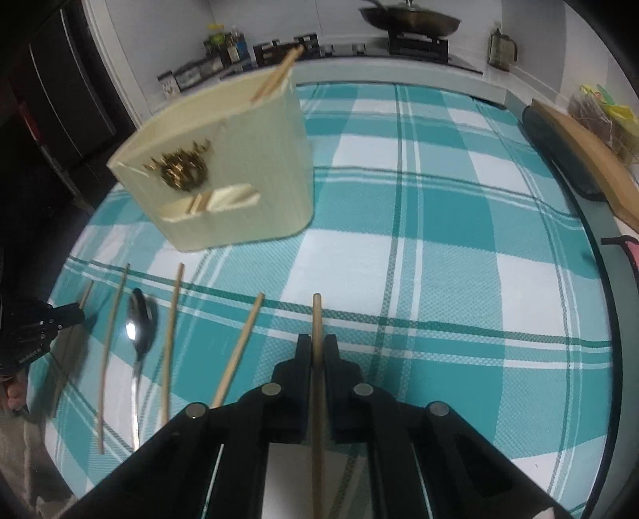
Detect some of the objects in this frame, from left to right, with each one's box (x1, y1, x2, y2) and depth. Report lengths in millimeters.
1. cream utensil holder: [108, 70, 313, 251]; 145 mm
2. metal spoon: [126, 288, 152, 451]; 177 mm

